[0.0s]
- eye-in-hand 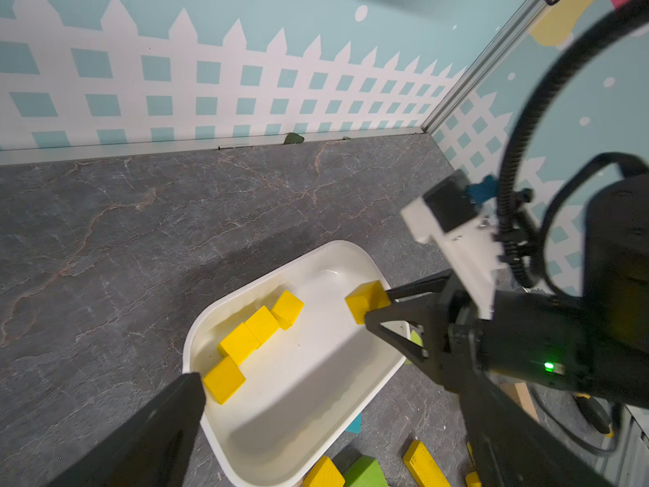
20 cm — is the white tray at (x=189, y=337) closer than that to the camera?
nope
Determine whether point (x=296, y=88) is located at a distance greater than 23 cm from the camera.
yep
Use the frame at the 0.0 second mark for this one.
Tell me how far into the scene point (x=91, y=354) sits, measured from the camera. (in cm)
26.4
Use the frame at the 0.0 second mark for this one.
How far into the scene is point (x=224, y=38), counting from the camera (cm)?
33.3
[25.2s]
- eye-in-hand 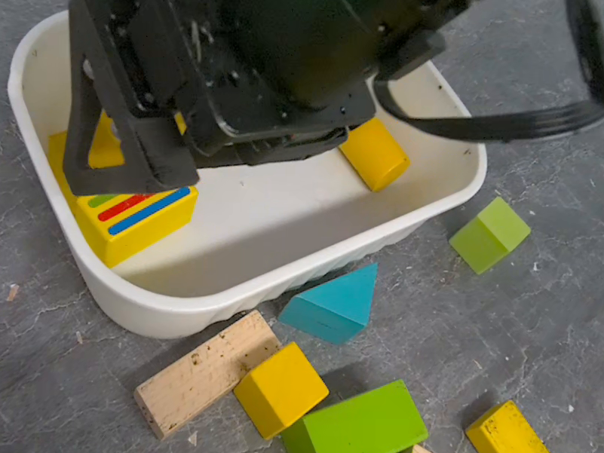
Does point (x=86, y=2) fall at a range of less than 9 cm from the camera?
nope
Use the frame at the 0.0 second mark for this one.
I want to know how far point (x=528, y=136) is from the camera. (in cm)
13.0
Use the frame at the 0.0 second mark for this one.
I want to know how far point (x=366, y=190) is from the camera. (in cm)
52.4
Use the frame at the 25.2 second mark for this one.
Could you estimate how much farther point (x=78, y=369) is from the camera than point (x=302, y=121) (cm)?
5.0
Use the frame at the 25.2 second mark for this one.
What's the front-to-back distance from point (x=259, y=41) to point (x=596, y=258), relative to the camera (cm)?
25.7
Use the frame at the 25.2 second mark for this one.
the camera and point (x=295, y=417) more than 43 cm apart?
nope
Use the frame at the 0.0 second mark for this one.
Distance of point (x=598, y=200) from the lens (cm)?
12.7
